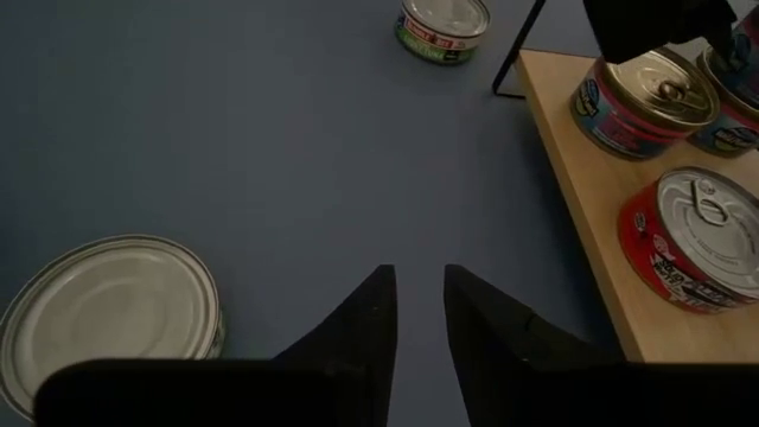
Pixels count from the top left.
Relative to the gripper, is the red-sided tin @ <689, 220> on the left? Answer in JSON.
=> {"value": false}
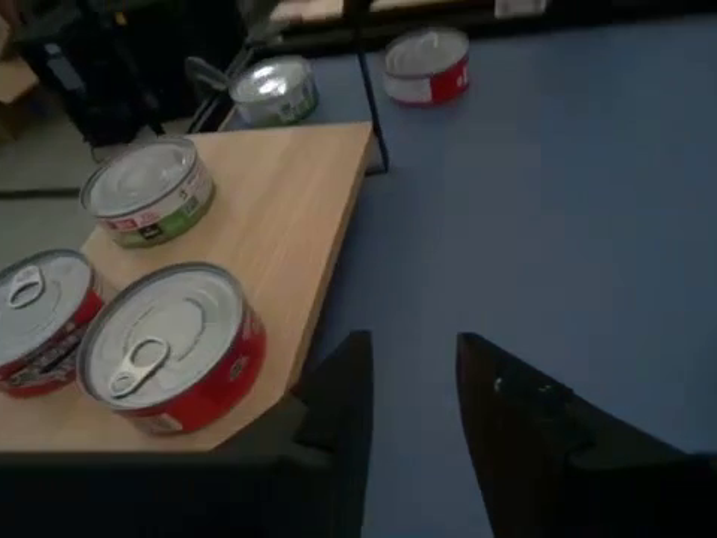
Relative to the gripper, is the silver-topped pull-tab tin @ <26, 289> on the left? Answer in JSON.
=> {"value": true}
